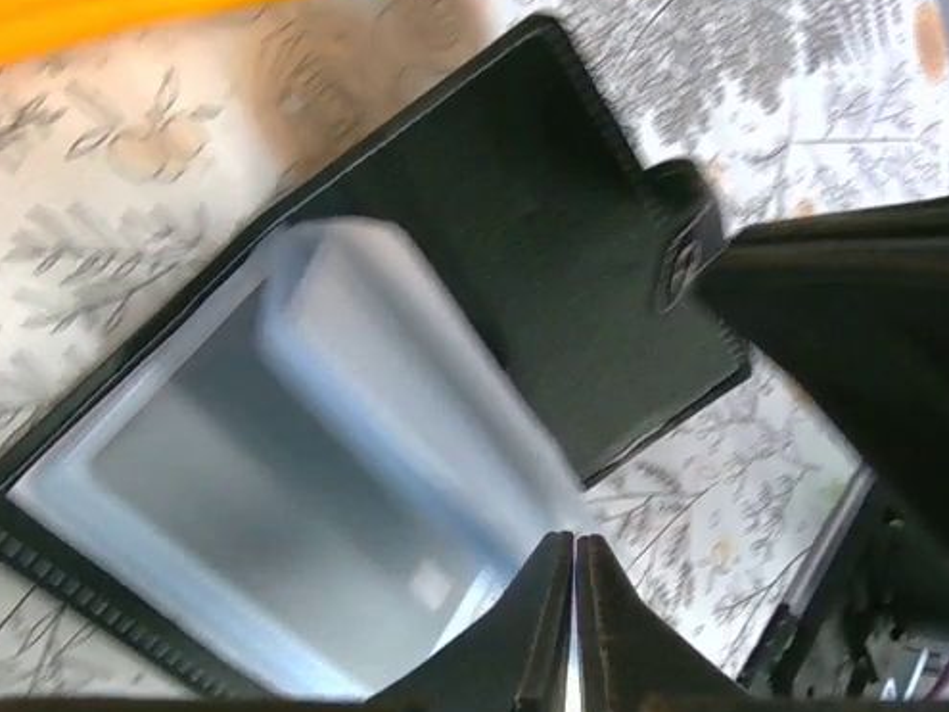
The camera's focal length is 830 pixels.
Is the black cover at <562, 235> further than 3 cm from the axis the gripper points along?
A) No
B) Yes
A
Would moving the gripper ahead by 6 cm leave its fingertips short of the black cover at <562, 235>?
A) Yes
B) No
A
